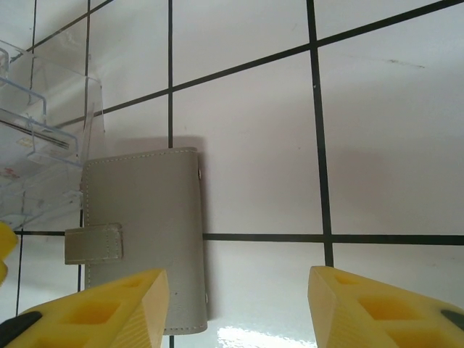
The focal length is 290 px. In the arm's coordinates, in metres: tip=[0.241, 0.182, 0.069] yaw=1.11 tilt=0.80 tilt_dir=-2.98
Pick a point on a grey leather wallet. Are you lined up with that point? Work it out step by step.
Grey leather wallet: at (142, 209)
Spot straight below the gripper: (298, 260)
Error right in the image ≈ -0.083 m
Error up in the image ≈ 0.028 m
Image right, in the arm's axes = (cos(yaw), sin(yaw)) = (cos(1.11), sin(1.11)) = (0.445, 0.896)
Image up, in the arm's axes = (-sin(yaw), cos(yaw)) = (-0.896, 0.445)
Move = error right × image right + error up × image up = -0.083 × (0.445, 0.896) + 0.028 × (-0.896, 0.445) = (-0.062, -0.062) m
Target = tip + move = (0.241, 0.182) + (-0.062, -0.062) = (0.179, 0.120) m
Distance to move = √((-0.062)² + (-0.062)²) = 0.088 m
Lined up (within 0.02 m)? 0.088 ≥ 0.02, so no
